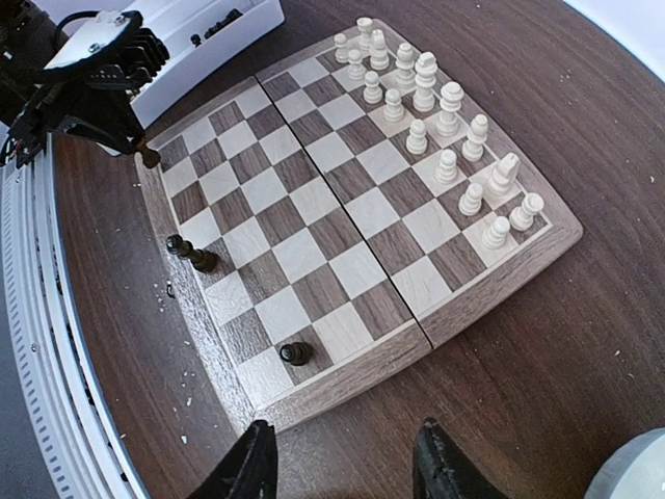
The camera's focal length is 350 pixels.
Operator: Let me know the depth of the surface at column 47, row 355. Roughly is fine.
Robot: Approximately 11 in.
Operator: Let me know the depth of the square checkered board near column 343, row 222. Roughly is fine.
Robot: Approximately 10 in.
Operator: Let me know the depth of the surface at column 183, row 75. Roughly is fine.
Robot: Approximately 13 in.
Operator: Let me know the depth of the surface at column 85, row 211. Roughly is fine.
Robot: Approximately 13 in.
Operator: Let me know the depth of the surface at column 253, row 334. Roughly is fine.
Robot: Approximately 9 in.
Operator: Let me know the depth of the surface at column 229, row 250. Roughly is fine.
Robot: Approximately 10 in.
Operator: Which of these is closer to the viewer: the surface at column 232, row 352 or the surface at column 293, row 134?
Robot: The surface at column 232, row 352.
